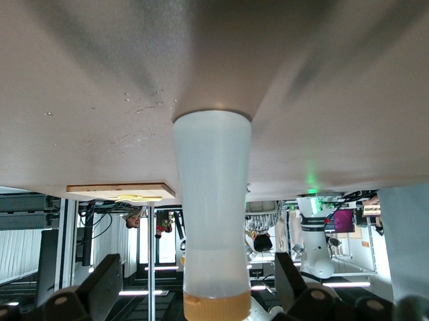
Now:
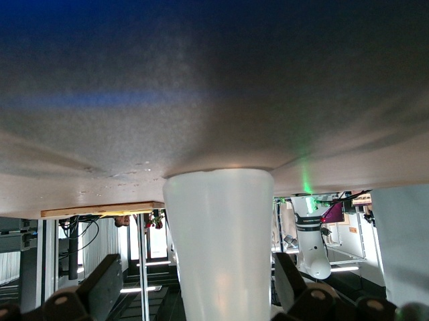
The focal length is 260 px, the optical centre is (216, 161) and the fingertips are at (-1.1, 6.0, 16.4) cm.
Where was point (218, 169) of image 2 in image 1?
[211, 110]
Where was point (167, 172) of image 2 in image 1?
[174, 113]
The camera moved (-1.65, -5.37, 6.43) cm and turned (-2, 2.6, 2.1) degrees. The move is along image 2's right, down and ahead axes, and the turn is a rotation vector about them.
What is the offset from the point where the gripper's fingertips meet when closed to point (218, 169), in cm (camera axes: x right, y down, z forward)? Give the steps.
Match in image 1: (211, 110)
Lens distortion: small
With the camera's turn undone = (211, 110) rotated by (2, -2.6, -2.1) degrees = (197, 101)
Parallax in y = 101 − 169 = -68 px
Pixels from centre = 101 − 161 = -60 px
Depth = (focal length × move down − pixels from centre × move ahead) ÷ parallax = (260 × (-5.37) − (-60) × 6.43) ÷ (-68) = (-1396.2 − (-385.8)) ÷ (-68) = -1010.4 ÷ (-68) = 14.9 cm
Right of the camera = (x − centre x) × depth ÷ focal length = (218 − 216) × 14.9 ÷ 260 = 0.1 cm
Down from the camera = (y − centre y) × depth ÷ focal length = (169 − 161) × 14.9 ÷ 260 = 0.5 cm
Offset = (right, down, depth) − fingertips = (0.1, 0.5, 14.9) − (-1.1, 6.0, 16.4) = (1.2, -5.5, -1.5) cm
Is that point where the fingertips would close? no
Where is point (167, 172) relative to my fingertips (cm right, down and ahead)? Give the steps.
Match in image 1: (174, 113)
Lens distortion: small
With the camera's turn undone = (174, 113) rotated by (2, -2.6, -2.1) degrees = (160, 105)
Parallax in y = 105 − 172 = -67 px
Pixels from centre = 105 − 161 = -56 px
Depth = (focal length × move down − pixels from centre × move ahead) ÷ parallax = (260 × (-5.37) − (-56) × 6.43) ÷ (-67) = (-1396.2 − (-360.08)) ÷ (-67) = -1036.12 ÷ (-67) = 15.5 cm
Right of the camera = (x − centre x) × depth ÷ focal length = (167 − 216) × 15.5 ÷ 260 = -2.9 cm
Down from the camera = (y − centre y) × depth ÷ focal length = (172 − 161) × 15.5 ÷ 260 = 0.7 cm
Offset = (right, down, depth) − fingertips = (-2.9, 0.7, 15.5) − (-1.1, 6.0, 16.4) = (-1.8, -5.3, -0.9) cm
Is that point where the fingertips would close? no
